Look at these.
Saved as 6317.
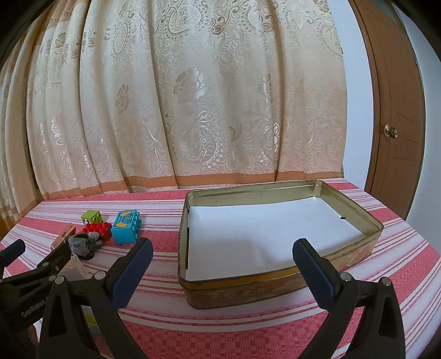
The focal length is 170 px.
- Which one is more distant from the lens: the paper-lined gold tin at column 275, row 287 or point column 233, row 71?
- It would be point column 233, row 71.
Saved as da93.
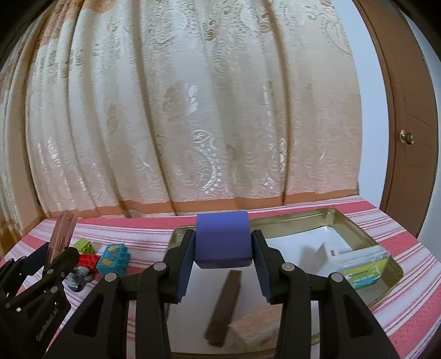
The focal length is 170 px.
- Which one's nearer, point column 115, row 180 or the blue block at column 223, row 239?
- The nearer one is the blue block at column 223, row 239.
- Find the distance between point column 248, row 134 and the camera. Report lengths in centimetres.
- Point column 248, row 134 sits about 34.4 cm away.
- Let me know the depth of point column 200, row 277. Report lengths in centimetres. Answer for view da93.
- About 21.4 cm from the camera.
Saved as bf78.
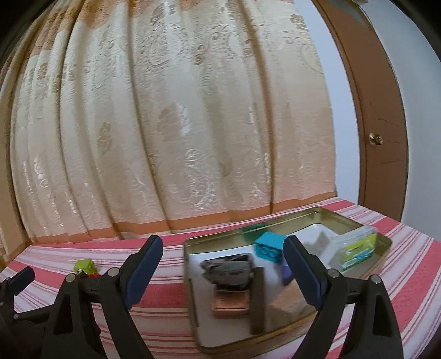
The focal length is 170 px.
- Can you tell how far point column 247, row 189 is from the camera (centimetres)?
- Point column 247, row 189 sits about 42.2 cm away.
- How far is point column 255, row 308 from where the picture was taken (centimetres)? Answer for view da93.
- About 16.1 cm.
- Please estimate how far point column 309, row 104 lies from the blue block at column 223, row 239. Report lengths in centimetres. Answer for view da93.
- 33.7 cm or so.
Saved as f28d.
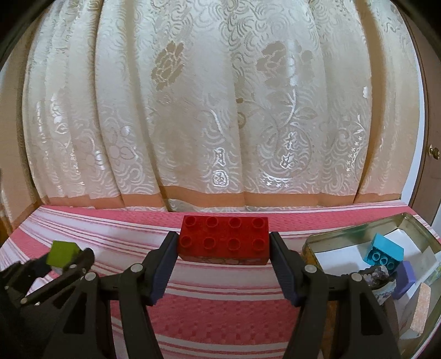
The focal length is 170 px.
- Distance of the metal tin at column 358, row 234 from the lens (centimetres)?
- Roughly 18.8 cm.
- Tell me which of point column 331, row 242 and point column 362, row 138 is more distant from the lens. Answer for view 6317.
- The farther one is point column 362, row 138.
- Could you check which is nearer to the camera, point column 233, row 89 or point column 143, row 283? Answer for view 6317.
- The closer one is point column 143, row 283.
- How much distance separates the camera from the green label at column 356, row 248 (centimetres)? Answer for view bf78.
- Somewhere near 17.3 cm.
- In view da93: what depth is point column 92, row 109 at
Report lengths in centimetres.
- Somewhere near 31.3 cm.
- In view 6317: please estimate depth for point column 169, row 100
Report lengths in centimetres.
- That's 35.7 cm.
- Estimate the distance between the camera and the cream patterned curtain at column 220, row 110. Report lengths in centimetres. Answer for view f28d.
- I'd say 22.4 cm.
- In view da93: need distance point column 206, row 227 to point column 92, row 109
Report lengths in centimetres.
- Best guess: 45.3 cm.
